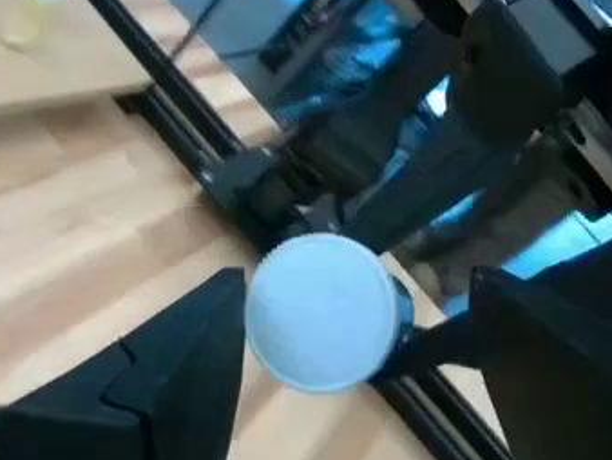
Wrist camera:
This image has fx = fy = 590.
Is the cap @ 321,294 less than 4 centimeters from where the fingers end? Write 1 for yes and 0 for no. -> 1
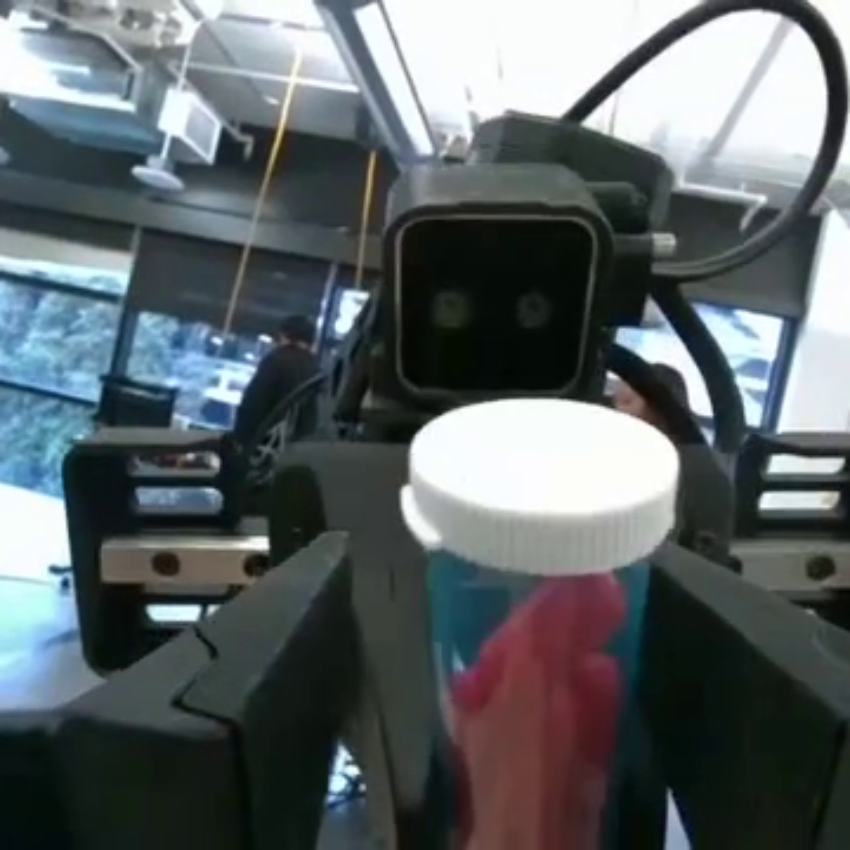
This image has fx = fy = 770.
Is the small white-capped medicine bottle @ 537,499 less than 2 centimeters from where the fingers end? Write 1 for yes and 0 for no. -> 0
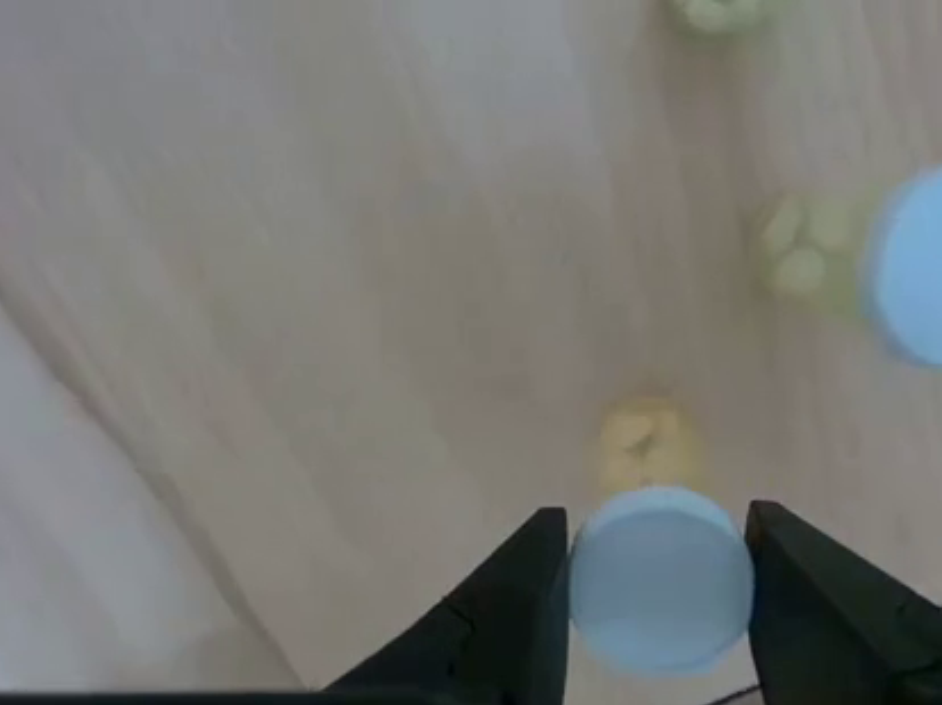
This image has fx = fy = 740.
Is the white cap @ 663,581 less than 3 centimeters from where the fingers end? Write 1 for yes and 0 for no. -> 1
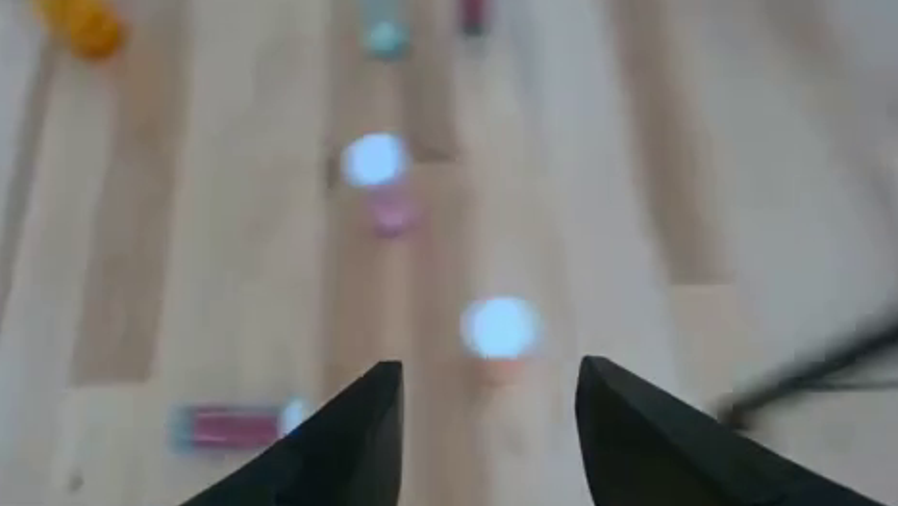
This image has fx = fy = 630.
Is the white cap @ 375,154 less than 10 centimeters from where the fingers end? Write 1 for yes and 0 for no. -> 0
